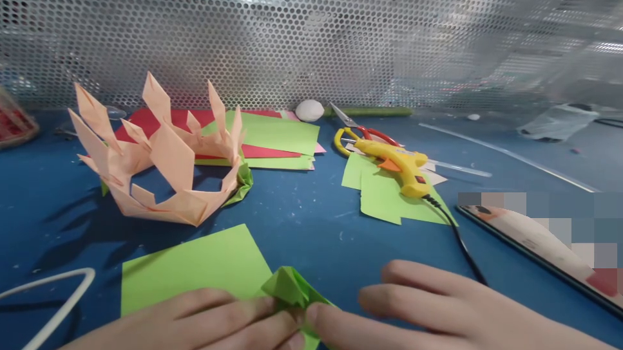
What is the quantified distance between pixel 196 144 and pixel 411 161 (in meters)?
0.304

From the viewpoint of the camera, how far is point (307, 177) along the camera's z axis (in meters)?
0.289

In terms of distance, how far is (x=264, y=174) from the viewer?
276mm

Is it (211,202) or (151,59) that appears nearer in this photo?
(211,202)

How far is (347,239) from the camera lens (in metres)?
0.225

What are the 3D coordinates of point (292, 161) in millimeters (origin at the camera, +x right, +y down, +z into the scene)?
(-28, -26, 302)

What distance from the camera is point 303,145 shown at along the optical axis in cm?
34.0

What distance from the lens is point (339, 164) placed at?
1.072 ft

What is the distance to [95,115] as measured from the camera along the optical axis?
137 millimetres

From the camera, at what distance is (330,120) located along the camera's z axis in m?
0.470

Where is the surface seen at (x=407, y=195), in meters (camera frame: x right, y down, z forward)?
(0.118, 0.032, 0.298)

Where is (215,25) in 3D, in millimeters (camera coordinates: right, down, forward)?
(-153, -328, 273)

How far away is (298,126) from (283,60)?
0.566ft

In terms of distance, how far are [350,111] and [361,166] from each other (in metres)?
0.232

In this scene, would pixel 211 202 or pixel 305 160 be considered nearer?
pixel 211 202

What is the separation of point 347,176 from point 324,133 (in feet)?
0.478

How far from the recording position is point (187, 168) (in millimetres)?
134

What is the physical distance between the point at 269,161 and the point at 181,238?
0.163 metres

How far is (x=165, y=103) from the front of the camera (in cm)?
18.9

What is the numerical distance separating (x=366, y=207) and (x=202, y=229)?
182 mm
